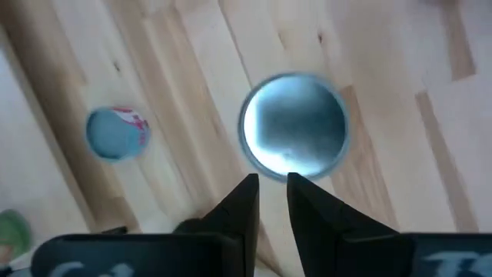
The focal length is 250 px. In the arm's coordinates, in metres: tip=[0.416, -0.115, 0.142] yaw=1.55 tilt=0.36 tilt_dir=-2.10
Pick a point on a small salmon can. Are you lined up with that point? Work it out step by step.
Small salmon can: at (117, 126)
Going straight down, the gripper lands at: (305, 135)
Gap right in the picture ≈ -0.207 m
Gap up in the picture ≈ 0.007 m
Picture right, in the arm's axes = (cos(yaw), sin(yaw)) = (cos(1.55), sin(1.55)) = (0.021, 1.000)
Picture up, in the arm's axes = (-sin(yaw), cos(yaw)) = (-1.000, 0.021)
Move = gap right × picture right + gap up × picture up = -0.207 × (0.021, 1.000) + 0.007 × (-1.000, 0.021) = (-0.011, -0.207) m
Target = tip + move = (0.416, -0.115) + (-0.011, -0.207) = (0.405, -0.322) m
Distance to move = √((-0.011)² + (-0.207)²) = 0.207 m
Lined up (within 0.02 m)? 0.207 ≥ 0.02, so no
